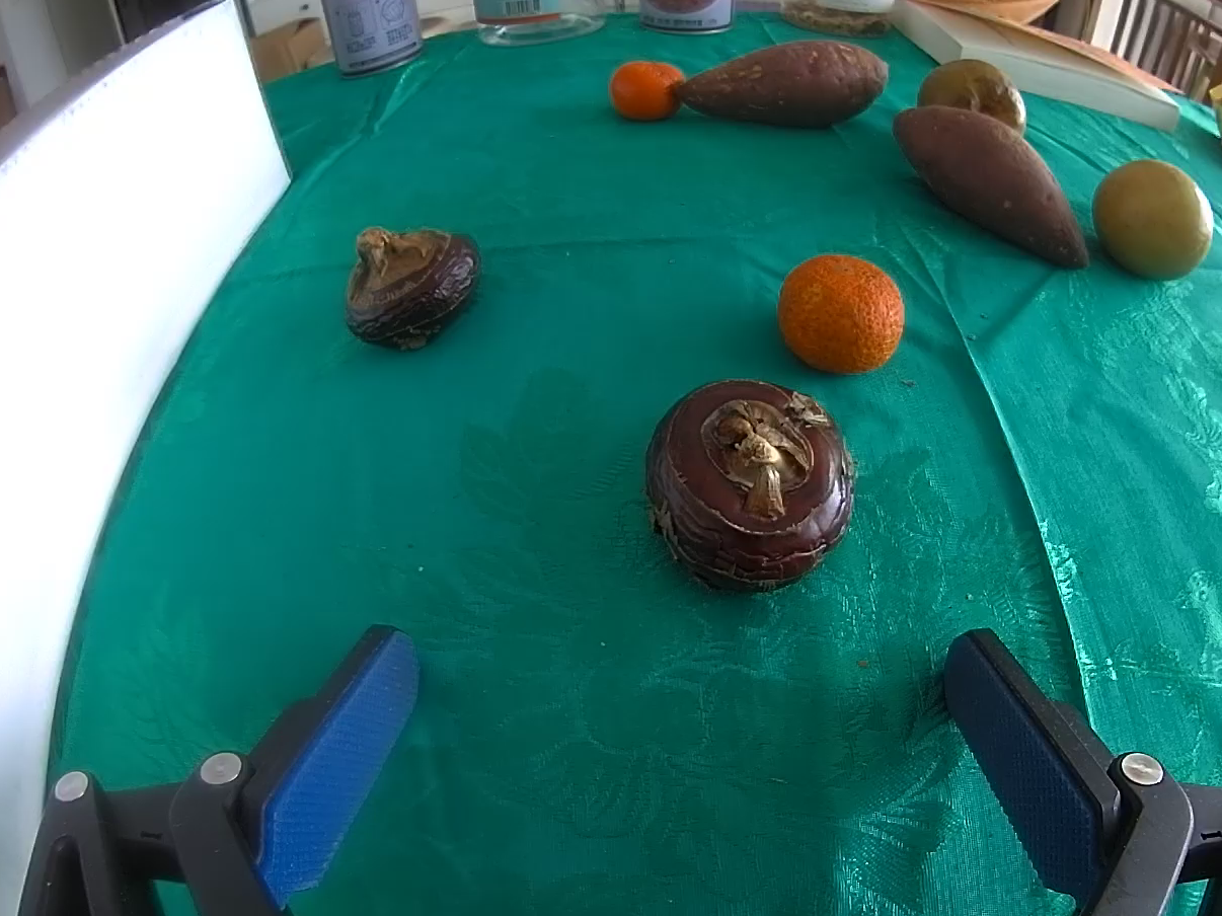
Quick check: width of the dark brown fruit at pixel column 747, row 473?
[A] 20 millimeters
[B] 40 millimeters
Answer:
[B] 40 millimeters
In this image, which is closer: the dark brown fruit at pixel column 747, row 473 or the yellow-green fruit at pixel column 1152, row 217?
[A] the yellow-green fruit
[B] the dark brown fruit
Answer:
[B] the dark brown fruit
Please compute the straight-line distance between the dark brown fruit at pixel column 747, row 473 and the yellow-green fruit at pixel column 1152, row 217.
[A] 322 millimeters
[B] 196 millimeters
[C] 528 millimeters
Answer:
[B] 196 millimeters
